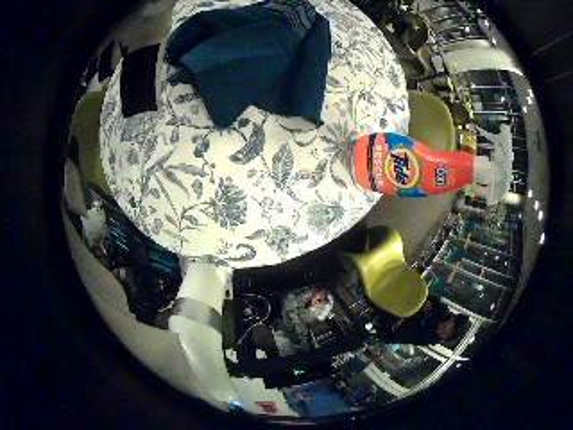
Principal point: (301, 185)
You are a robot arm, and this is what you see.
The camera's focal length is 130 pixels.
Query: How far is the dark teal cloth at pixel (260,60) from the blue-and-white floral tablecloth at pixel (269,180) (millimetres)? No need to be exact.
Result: 192 millimetres
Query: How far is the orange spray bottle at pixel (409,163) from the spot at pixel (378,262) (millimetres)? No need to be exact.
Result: 1159 millimetres
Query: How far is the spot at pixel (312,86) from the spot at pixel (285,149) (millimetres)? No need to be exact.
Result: 112 millimetres
